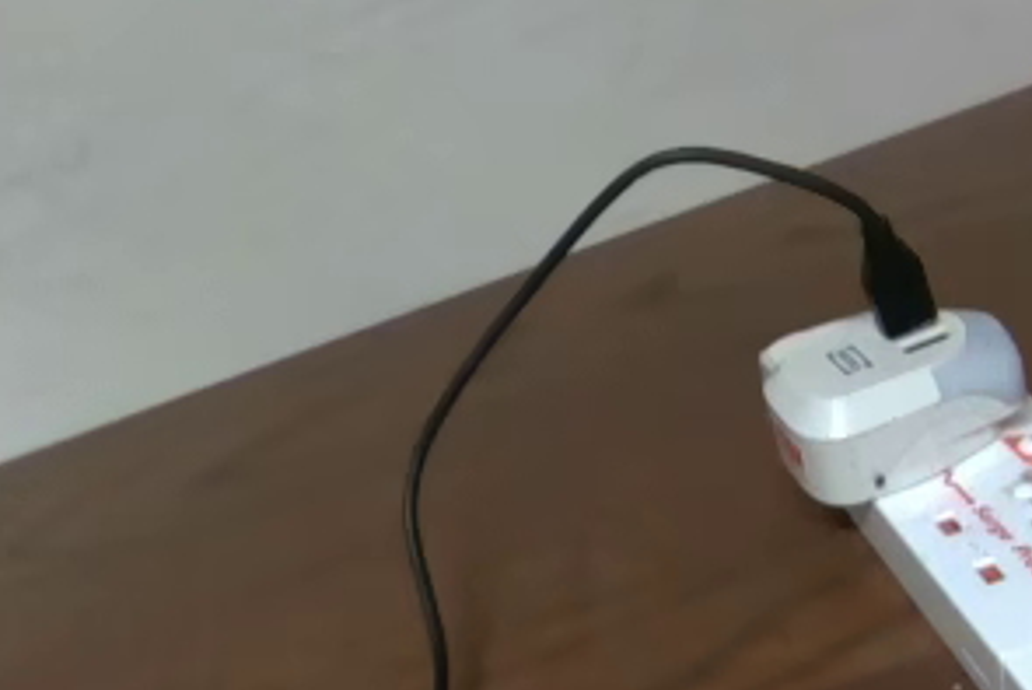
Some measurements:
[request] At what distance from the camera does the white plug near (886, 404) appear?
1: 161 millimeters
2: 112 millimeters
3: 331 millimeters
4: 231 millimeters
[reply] 3
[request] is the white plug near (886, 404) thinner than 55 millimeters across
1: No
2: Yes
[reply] 1
